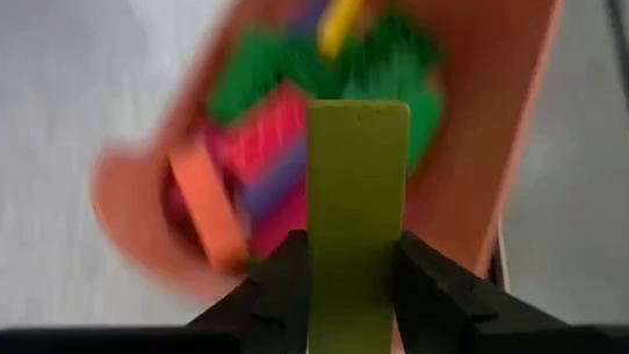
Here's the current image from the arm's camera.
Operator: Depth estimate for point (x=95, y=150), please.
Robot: 27.9 centimeters
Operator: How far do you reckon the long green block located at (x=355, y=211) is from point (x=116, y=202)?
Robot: 13.2 centimeters
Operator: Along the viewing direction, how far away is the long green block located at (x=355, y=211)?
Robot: 9.2 centimeters
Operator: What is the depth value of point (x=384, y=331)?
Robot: 10.0 centimeters
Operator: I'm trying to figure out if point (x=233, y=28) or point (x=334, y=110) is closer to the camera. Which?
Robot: Point (x=334, y=110)
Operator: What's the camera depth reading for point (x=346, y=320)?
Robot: 9.8 centimeters
